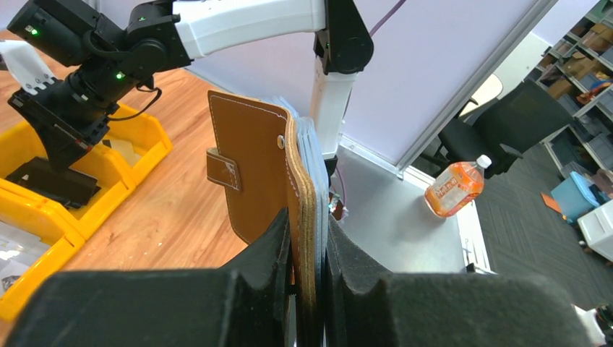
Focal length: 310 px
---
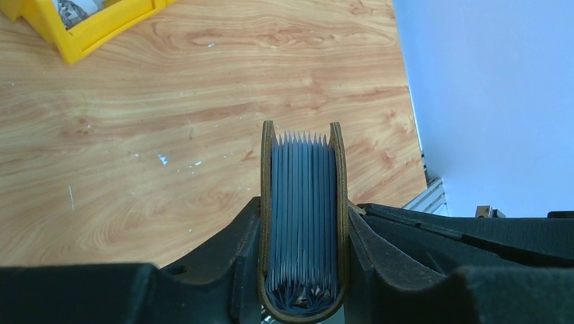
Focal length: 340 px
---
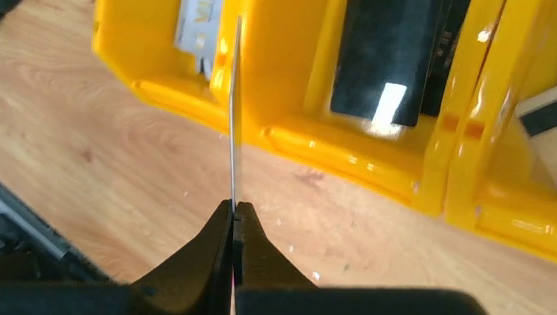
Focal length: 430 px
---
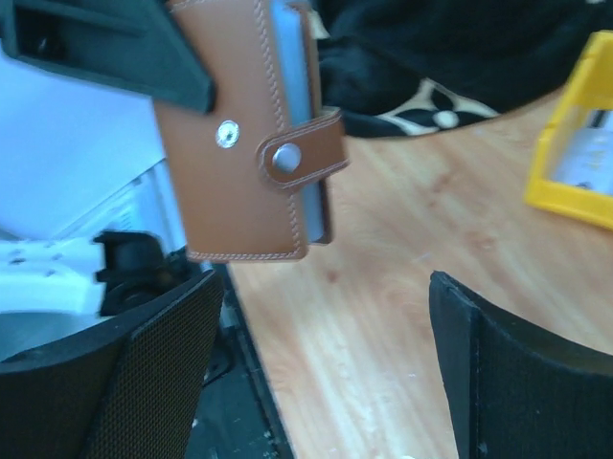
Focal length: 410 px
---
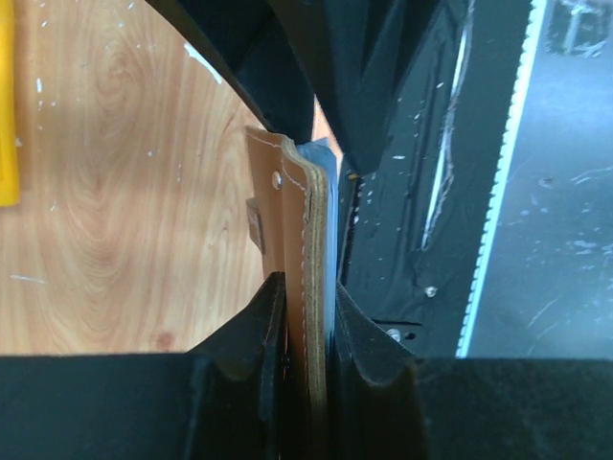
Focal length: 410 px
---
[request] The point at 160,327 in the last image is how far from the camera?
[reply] 317 millimeters
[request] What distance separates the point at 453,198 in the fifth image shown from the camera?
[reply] 343 millimeters
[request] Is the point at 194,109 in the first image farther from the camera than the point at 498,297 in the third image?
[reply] Yes
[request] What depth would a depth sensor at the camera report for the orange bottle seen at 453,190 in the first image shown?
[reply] 829 millimeters
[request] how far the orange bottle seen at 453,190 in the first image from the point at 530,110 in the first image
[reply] 1992 millimeters
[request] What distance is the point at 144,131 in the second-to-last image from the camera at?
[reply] 684 millimeters
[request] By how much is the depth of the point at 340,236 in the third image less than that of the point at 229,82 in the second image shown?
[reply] 148 millimeters
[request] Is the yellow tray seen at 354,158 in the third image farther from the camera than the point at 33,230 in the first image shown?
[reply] No
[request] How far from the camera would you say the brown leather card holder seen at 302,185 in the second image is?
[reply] 119 millimeters
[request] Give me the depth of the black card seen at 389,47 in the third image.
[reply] 249 millimeters
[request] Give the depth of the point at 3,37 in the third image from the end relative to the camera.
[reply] 499 millimeters
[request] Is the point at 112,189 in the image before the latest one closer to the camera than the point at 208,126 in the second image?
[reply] No
